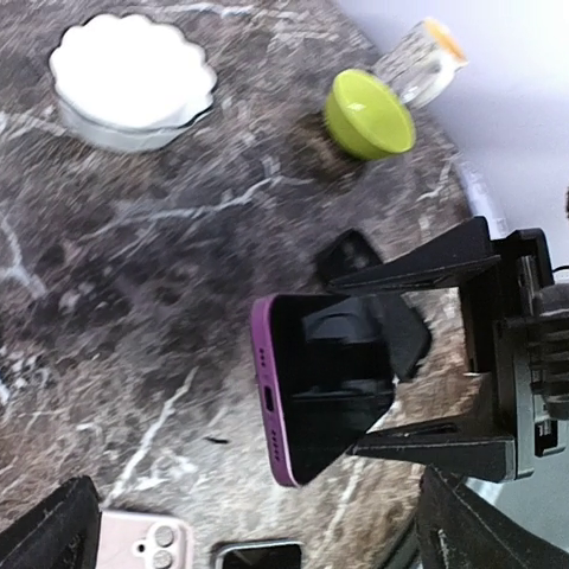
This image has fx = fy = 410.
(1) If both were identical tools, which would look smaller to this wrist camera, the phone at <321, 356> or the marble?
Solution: The marble.
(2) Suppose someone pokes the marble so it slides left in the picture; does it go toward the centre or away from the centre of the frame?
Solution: Away from the centre.
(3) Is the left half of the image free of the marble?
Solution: No.
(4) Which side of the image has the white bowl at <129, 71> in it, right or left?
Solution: Left.
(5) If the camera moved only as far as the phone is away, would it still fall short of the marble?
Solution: Yes.
